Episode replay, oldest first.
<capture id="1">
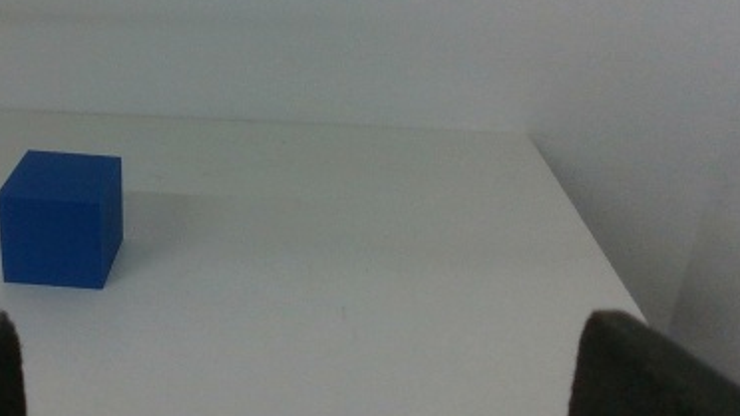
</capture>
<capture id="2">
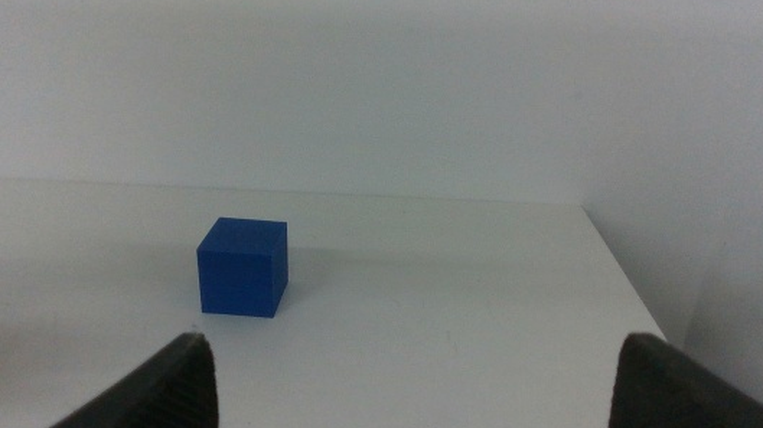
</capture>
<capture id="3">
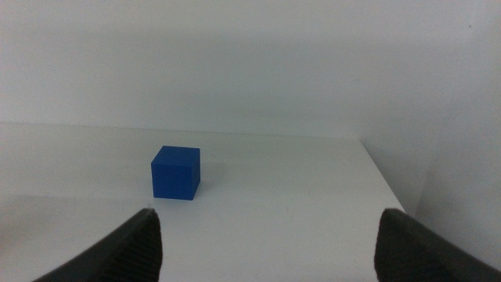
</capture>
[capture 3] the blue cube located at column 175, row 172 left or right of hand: left
